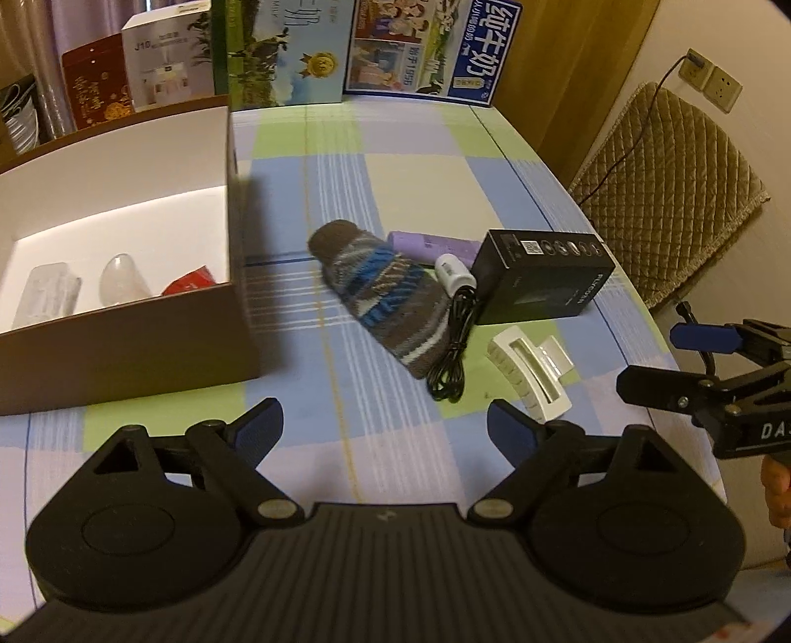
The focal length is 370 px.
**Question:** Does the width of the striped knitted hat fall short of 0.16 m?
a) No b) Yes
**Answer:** b)

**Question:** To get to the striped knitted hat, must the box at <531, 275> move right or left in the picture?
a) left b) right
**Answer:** a)

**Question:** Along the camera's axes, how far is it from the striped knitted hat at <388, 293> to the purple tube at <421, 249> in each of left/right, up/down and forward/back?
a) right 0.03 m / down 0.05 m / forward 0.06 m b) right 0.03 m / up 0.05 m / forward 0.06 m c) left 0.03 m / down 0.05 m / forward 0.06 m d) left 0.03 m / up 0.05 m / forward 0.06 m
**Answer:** b)

